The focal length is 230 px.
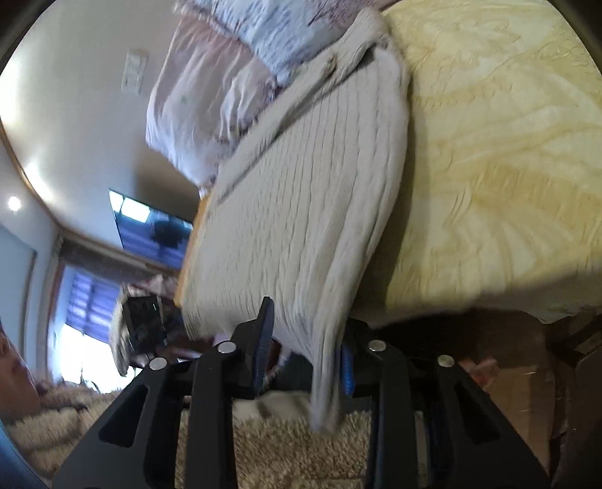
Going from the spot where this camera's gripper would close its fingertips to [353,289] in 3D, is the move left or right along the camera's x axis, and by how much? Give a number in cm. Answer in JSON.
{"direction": "right", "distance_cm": 2.3}

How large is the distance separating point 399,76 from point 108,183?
161.3 cm

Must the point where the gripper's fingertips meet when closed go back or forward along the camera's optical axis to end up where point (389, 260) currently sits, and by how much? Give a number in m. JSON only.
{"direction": "back", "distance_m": 0.021}

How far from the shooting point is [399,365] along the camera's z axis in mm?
64

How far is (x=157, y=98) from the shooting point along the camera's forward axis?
0.446 metres

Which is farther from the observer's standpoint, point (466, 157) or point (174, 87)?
point (174, 87)

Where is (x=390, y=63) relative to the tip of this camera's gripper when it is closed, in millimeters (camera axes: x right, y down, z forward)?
(72, -184, 5)

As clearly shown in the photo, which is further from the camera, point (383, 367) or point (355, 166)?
point (355, 166)

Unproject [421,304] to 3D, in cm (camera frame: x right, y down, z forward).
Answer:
(5.3, 2.6, 8.9)

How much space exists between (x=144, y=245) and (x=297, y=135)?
5.663ft

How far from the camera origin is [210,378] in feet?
0.204

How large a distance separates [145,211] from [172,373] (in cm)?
124.5

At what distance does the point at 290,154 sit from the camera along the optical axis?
237mm

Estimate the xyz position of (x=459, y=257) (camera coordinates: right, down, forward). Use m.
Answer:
(0.064, 0.005, 0.077)

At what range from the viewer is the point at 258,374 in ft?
0.234

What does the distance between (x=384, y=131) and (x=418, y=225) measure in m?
0.064

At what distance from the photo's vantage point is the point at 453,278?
77mm

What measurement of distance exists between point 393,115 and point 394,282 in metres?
0.100

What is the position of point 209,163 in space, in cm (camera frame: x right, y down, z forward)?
(-27.2, -24.7, 62.8)

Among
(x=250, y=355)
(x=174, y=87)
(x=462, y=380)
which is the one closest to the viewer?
(x=462, y=380)

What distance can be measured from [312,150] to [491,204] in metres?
0.160

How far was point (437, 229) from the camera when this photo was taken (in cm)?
8.8

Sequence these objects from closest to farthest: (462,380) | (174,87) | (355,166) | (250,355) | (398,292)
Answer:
(462,380) < (250,355) < (398,292) < (355,166) < (174,87)

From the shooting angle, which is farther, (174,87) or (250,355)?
(174,87)

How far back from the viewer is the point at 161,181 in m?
1.012

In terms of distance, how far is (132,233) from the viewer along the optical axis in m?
1.285

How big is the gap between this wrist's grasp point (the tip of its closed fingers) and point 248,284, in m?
0.097
